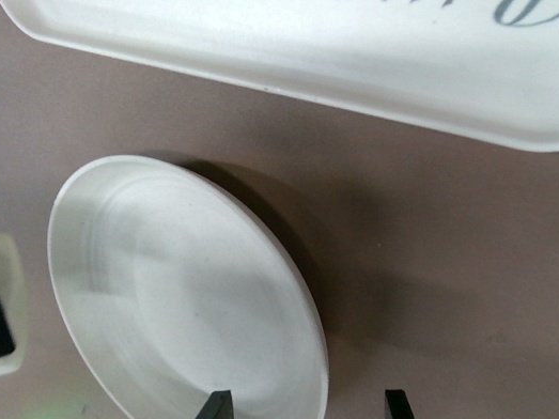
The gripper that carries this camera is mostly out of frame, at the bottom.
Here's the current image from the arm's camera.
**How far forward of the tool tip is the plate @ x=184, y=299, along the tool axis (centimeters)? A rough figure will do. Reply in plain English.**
9 centimetres.

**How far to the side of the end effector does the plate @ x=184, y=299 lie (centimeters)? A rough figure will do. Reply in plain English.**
For the plate @ x=184, y=299: 8 centimetres left.

